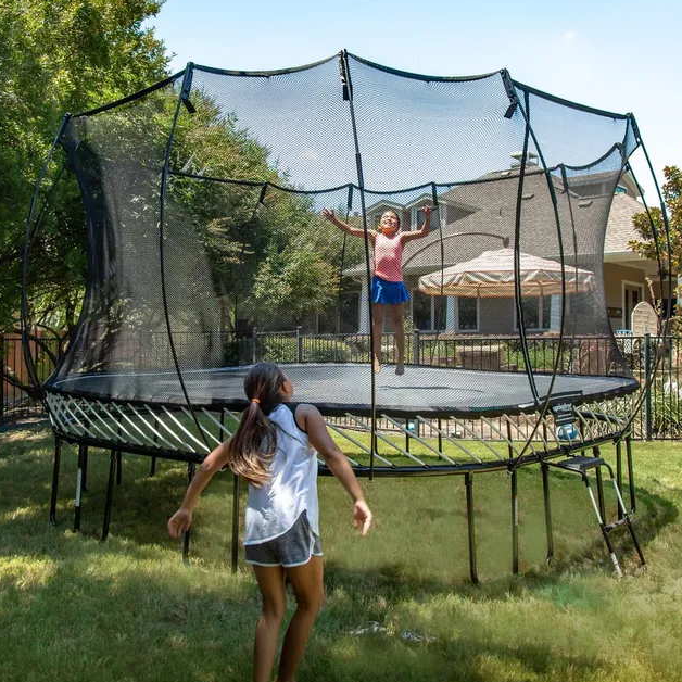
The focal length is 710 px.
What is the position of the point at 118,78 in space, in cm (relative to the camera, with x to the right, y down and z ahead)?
(-287, -339, 924)

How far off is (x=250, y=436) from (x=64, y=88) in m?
6.68

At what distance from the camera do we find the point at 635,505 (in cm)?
522

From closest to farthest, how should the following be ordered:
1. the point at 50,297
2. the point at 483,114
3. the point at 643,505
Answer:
the point at 483,114 → the point at 643,505 → the point at 50,297

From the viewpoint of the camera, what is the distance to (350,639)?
301 cm

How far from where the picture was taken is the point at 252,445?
2.38 meters

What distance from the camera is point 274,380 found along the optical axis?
8.17ft

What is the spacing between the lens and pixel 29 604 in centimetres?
337

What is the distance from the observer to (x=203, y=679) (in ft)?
8.66

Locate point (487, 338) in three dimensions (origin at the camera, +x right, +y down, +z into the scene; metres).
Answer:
(1.34, -0.02, 6.54)

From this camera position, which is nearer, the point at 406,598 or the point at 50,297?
the point at 406,598

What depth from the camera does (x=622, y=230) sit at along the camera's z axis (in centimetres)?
1278

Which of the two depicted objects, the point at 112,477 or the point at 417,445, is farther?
the point at 417,445

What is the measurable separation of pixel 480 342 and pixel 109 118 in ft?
12.6

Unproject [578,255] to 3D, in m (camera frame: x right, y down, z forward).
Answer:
(1.73, -0.62, 5.19)

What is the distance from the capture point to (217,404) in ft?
13.8

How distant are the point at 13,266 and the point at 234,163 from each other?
9.45 feet

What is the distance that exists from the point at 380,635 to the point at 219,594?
37.5 inches

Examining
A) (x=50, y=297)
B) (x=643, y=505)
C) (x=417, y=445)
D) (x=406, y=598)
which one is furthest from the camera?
(x=50, y=297)

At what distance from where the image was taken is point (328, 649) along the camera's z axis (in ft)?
9.48

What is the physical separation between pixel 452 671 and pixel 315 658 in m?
0.53

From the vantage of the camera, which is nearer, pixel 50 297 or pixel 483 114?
pixel 483 114

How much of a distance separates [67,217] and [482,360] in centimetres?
450
